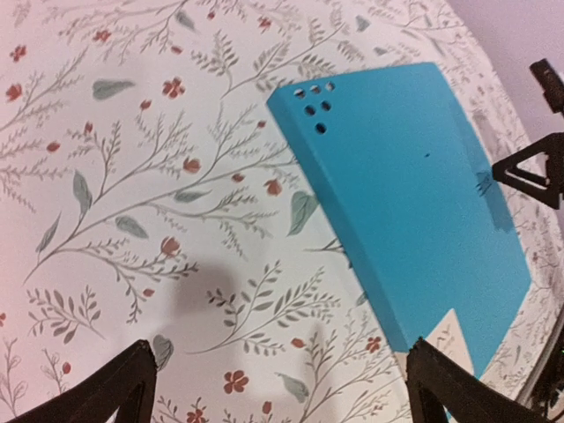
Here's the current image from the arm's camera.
Prompt: I want to know how far point [280, 63] is from the camera.
a. 23cm b. 46cm
Response: a

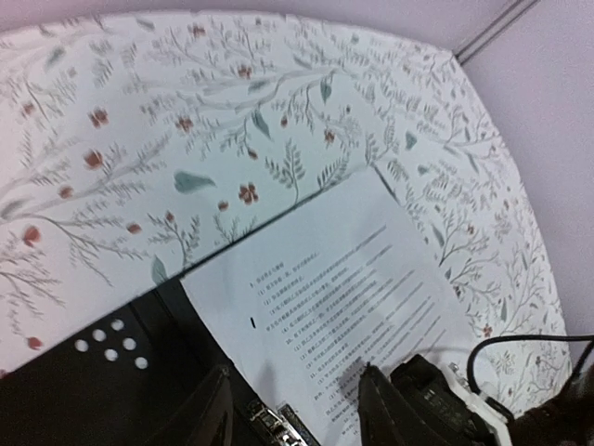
Prompt: I want to know how far point [231, 264] is from the camera.
a. 48cm b. 23cm
Response: b

